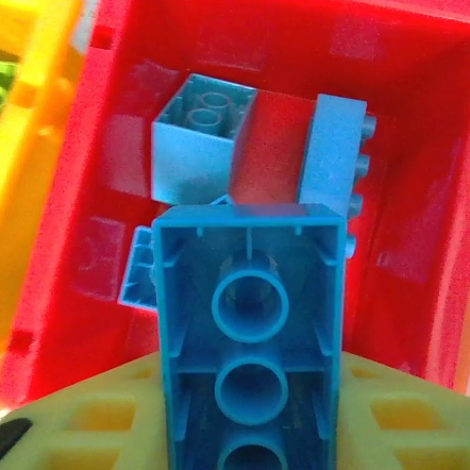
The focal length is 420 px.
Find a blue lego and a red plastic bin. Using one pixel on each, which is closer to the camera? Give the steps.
Blue lego: pixel (255, 366), depth ≈ 8.0 cm
Red plastic bin: pixel (290, 29), depth ≈ 13.9 cm
Comparison: 8.0 < 13.9
Closer to the camera: blue lego
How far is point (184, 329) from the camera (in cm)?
7.7
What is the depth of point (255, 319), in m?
0.077
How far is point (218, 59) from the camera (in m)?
0.168
